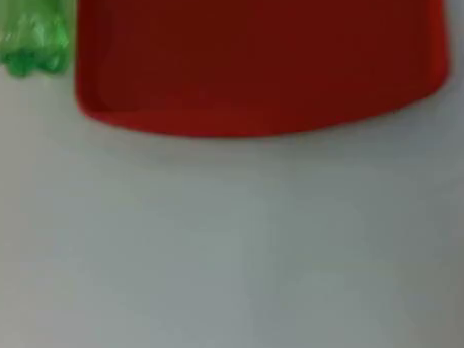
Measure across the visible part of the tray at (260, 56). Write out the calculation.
True size ≈ 25.3 cm
Edge pixels: (76, 61), (449, 61)
Size in the image = 449 - 76 = 373 px
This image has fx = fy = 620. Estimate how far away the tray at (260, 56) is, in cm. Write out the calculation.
Depth = focal length × true size / size in the image = 620 × 25.3 / 373 = 42.1 cm
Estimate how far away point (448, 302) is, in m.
0.369
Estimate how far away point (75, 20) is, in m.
0.456
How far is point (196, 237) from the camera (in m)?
0.410
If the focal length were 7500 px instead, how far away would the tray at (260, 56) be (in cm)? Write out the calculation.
Depth = focal length × true size / size in the image = 7500 × 25.3 / 373 = 508.7 cm
